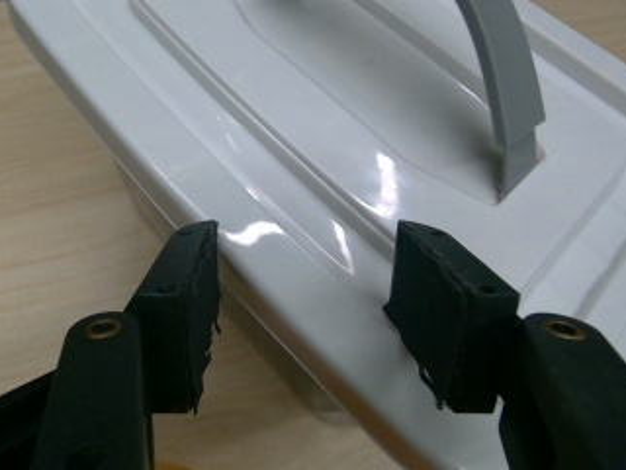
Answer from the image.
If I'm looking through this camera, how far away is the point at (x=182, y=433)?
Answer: 0.199 metres
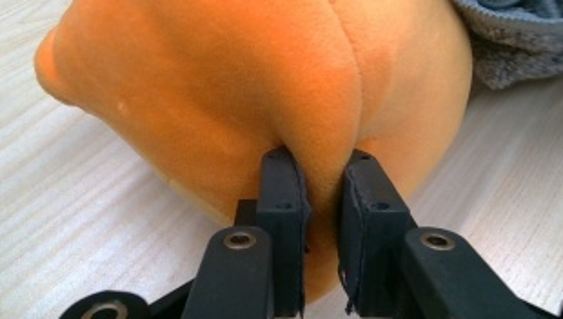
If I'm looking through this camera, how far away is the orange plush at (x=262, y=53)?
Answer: 0.080 metres
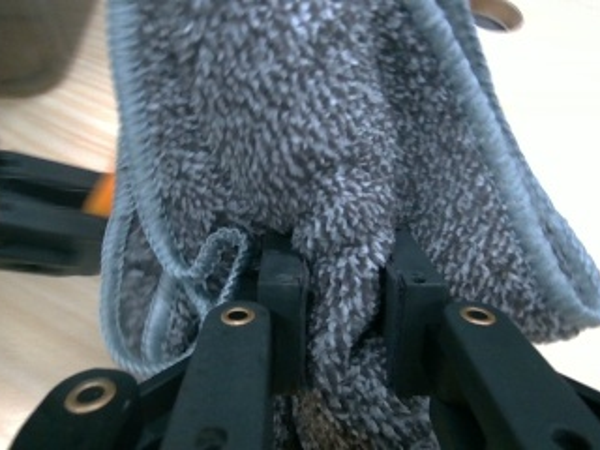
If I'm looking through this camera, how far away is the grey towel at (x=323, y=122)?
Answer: 0.076 metres
